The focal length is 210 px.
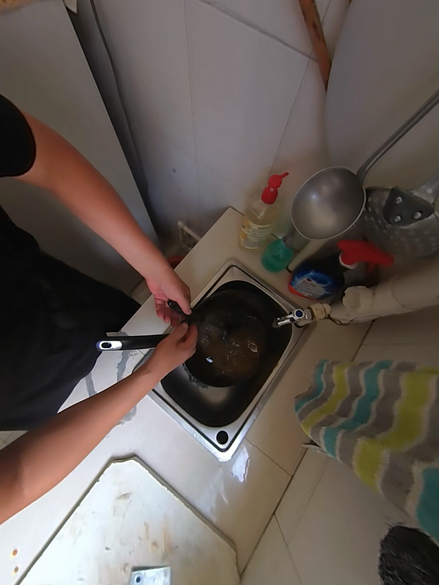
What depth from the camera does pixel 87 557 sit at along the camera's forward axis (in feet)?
1.513

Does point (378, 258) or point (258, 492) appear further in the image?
point (258, 492)

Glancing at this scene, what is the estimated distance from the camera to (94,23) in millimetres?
457

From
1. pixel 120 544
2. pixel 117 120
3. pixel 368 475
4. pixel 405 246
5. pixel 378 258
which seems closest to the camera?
pixel 368 475

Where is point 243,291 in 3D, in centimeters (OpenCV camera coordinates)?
(7.5, -0.4, 65.9)

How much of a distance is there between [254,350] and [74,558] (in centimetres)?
63.6

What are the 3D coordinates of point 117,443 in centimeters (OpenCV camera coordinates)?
(-25.8, 38.0, 52.1)

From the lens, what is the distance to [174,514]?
1.560 feet

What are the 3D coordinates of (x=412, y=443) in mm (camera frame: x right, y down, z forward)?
(196, 154, 210)

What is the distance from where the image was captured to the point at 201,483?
50.9 centimetres

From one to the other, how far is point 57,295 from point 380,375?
515 mm

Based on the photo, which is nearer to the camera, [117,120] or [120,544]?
[120,544]

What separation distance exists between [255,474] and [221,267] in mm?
568

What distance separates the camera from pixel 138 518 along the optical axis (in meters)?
0.476

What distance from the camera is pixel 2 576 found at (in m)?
0.450

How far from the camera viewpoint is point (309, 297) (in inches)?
24.41

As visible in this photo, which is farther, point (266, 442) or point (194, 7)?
point (266, 442)

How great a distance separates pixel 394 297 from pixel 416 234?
0.671 feet

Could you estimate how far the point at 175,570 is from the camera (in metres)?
0.457

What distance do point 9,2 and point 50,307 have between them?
1.722ft

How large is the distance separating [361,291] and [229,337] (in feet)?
1.282

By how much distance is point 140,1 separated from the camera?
1.417 ft

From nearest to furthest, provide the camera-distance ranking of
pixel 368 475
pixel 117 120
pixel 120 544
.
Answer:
pixel 368 475, pixel 120 544, pixel 117 120
